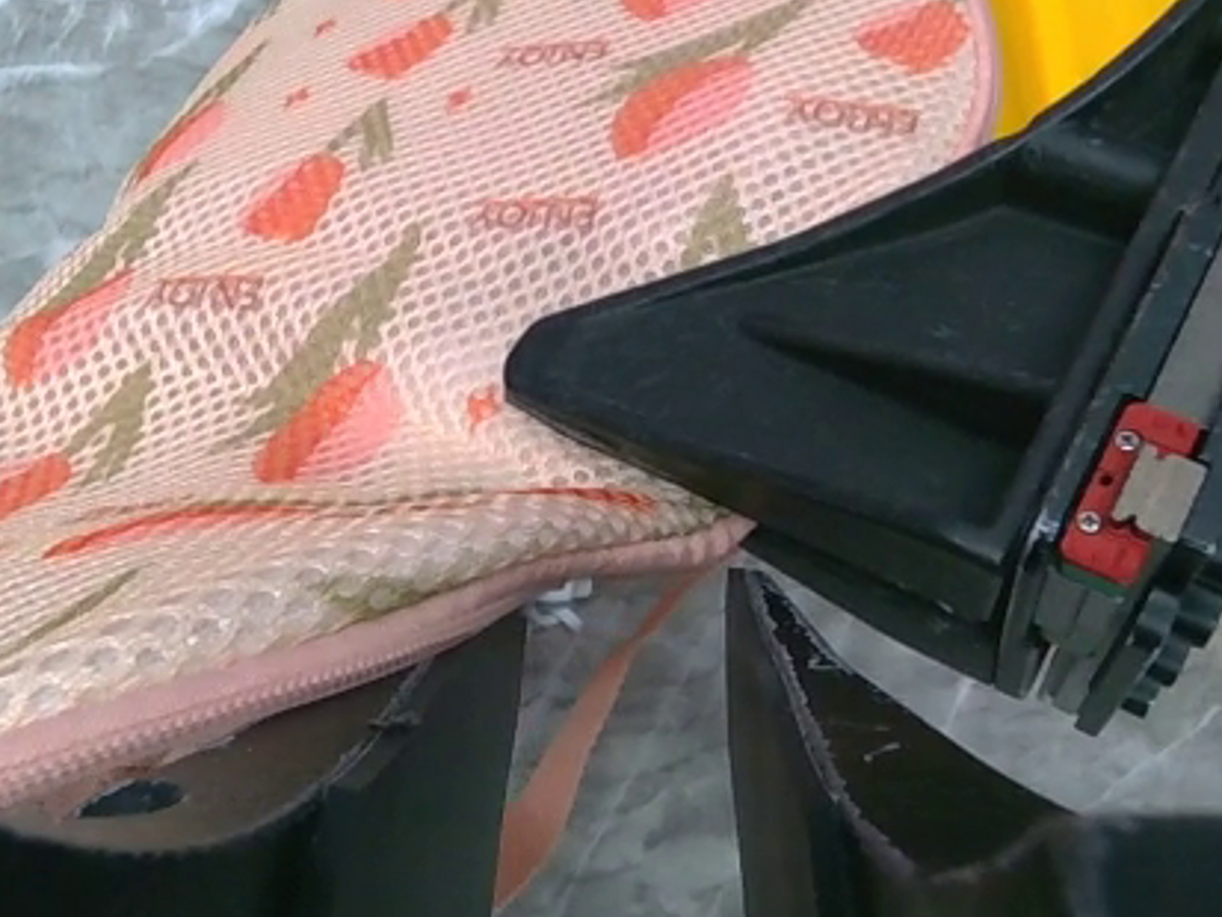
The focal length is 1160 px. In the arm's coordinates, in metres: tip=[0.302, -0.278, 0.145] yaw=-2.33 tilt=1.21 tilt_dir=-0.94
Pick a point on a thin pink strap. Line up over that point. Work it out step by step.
Thin pink strap: at (537, 817)
Spot straight below the gripper: (619, 592)
Offset right in the picture ≈ 0.033 m, ignoring height (the point only appears left of the landing spot because of the viewpoint)
Offset up in the picture ≈ -0.031 m
Picture right, in the arm's axes = (cos(yaw), sin(yaw)) = (cos(-2.33), sin(-2.33)) = (-0.688, -0.725)
Picture up, in the arm's axes = (-sin(yaw), cos(yaw)) = (0.725, -0.688)
Move = offset right × picture right + offset up × picture up = 0.033 × (-0.688, -0.725) + (-0.031) × (0.725, -0.688) = (-0.045, -0.003) m
New position = tip + move = (0.302, -0.278) + (-0.045, -0.003) = (0.257, -0.281) m
Distance to move = √((-0.045)² + (-0.003)²) = 0.045 m
Already lined up (within 0.02 m)? 0.045 ≥ 0.02, so no
